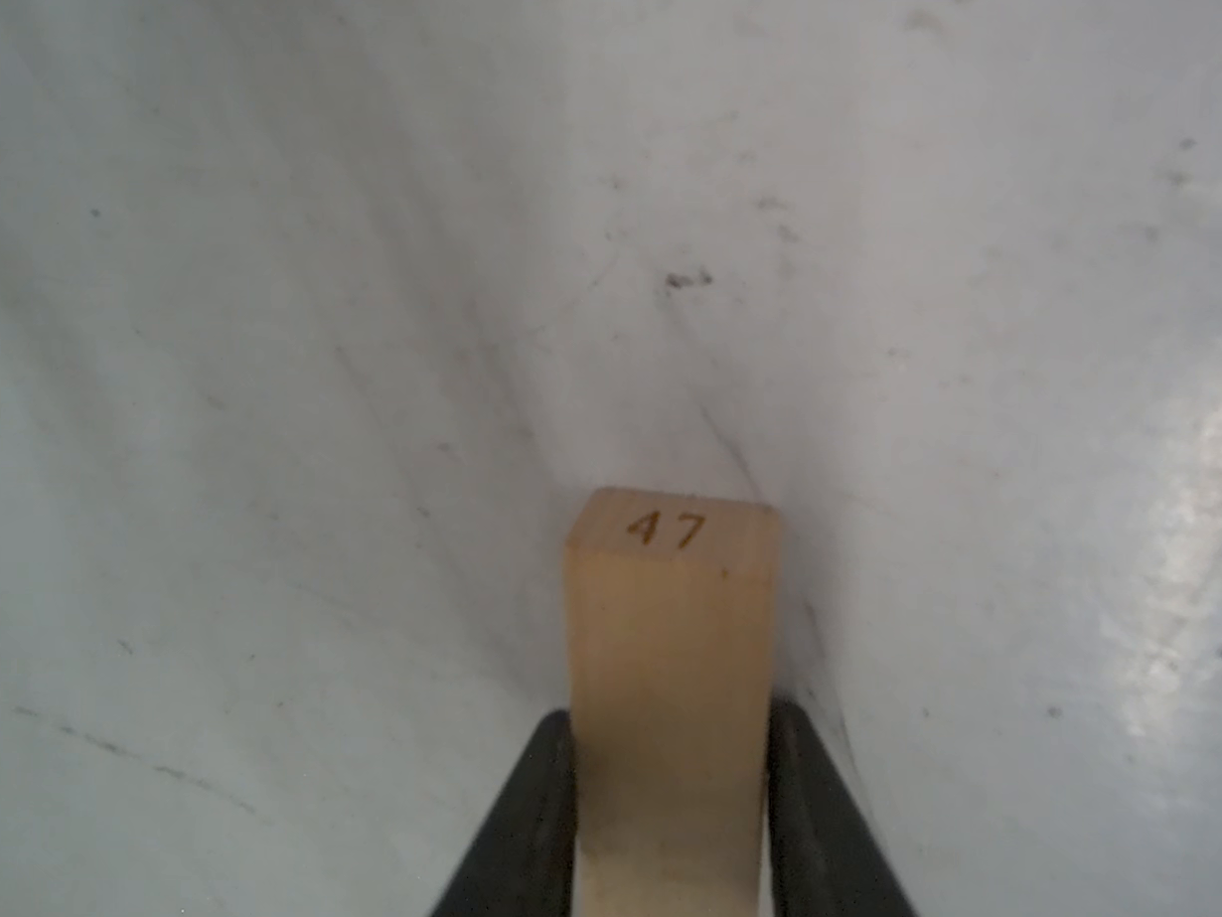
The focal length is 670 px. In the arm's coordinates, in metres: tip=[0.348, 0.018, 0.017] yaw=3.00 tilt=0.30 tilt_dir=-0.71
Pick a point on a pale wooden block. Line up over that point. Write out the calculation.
Pale wooden block: pixel (671, 568)
Where the gripper would land: (679, 744)
Gap right in the picture ~ 0.002 m
Gap up in the picture ~ 0.036 m
Picture right, in the arm's axes = (cos(yaw), sin(yaw)) = (cos(3.00), sin(3.00)) = (-0.990, 0.141)
Picture up, in the arm's axes = (-sin(yaw), cos(yaw)) = (-0.141, -0.990)
Move = gap right * picture right + gap up * picture up = 0.002 * (-0.990, 0.141) + 0.036 * (-0.141, -0.990) = (-0.007, -0.035) m
New position = tip + move = (0.348, 0.018) + (-0.007, -0.035) = (0.341, -0.017) m
Length of the move = sqrt((-0.007)**2 + (-0.035)**2) = 0.036 m
Already lined up (within 0.02 m)? 0.036 >= 0.02, so no
